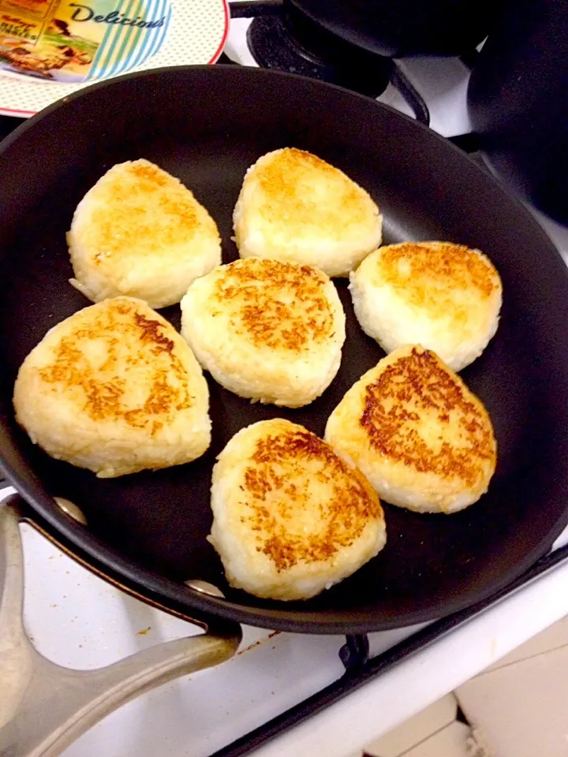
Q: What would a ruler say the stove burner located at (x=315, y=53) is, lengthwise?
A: About 90 mm, I think.
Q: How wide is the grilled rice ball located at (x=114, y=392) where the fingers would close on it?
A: Best guess: 85 mm.
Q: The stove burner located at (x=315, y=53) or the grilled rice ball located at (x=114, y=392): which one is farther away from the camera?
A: The stove burner, by depth.
